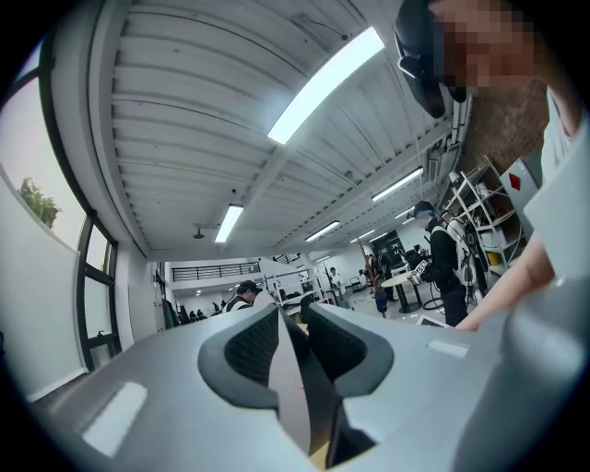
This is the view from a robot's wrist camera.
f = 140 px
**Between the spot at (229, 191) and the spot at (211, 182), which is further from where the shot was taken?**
spot at (229, 191)

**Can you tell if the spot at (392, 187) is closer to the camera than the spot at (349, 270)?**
Yes.

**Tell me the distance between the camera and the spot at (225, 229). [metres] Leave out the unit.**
2.13

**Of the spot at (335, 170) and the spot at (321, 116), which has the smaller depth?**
spot at (321, 116)

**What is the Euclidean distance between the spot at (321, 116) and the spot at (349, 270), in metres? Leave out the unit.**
4.59

